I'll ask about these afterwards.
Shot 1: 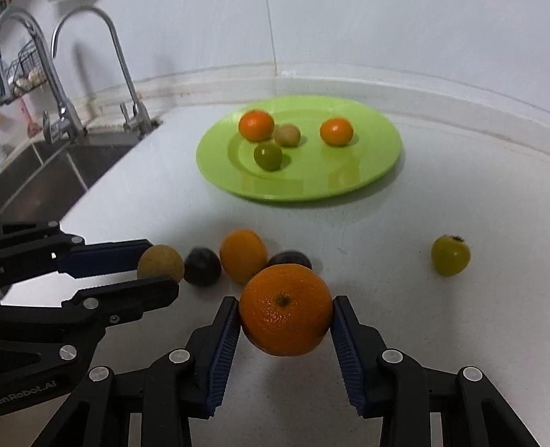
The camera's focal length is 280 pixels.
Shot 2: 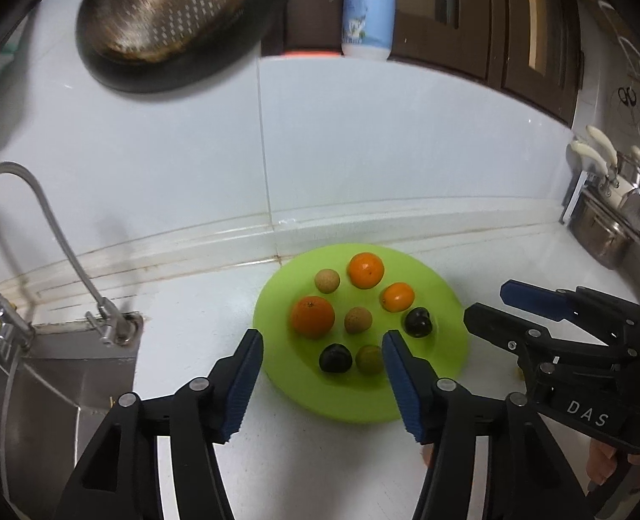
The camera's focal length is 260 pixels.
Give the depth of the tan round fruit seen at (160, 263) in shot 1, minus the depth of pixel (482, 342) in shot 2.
-100 mm
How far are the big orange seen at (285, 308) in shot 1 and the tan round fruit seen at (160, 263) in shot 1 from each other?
about 75 mm
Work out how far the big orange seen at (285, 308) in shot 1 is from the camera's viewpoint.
about 103 mm
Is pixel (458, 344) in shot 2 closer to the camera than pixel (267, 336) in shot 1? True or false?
false
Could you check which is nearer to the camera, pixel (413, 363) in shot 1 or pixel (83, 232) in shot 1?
pixel (413, 363) in shot 1
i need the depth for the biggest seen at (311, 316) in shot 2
about 232 mm
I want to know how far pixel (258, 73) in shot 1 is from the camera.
about 394 mm
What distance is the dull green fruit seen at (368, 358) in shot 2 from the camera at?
about 206 mm
